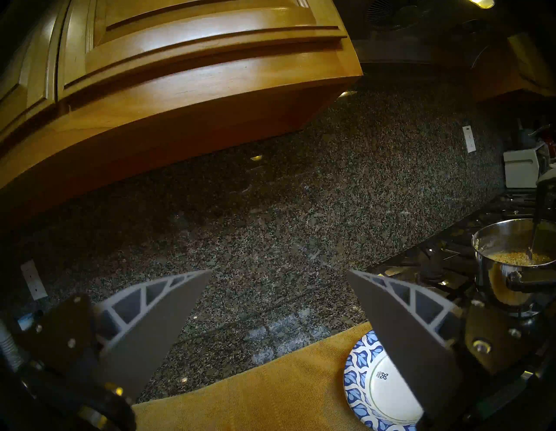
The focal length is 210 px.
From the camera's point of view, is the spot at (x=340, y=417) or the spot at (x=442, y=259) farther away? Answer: The spot at (x=442, y=259).
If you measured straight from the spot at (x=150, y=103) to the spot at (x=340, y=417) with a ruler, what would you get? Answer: 19.2 inches.
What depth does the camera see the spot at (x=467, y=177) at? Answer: 29.9 inches.
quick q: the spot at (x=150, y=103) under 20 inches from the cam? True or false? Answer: True.
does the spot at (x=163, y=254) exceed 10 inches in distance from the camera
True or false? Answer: True.
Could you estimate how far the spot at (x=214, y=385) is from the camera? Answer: 14.1 inches.
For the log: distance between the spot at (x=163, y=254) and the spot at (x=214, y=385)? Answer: 12.6 inches.
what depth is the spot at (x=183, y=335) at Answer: 21.0 inches.
